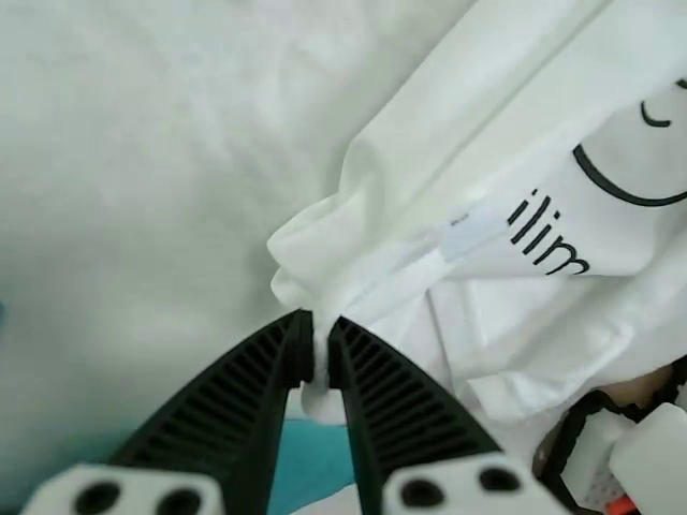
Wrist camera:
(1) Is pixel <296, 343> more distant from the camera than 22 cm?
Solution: Nope
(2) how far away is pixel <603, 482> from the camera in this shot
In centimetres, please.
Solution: 23.5 cm
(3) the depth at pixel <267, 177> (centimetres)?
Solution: 14.2 cm
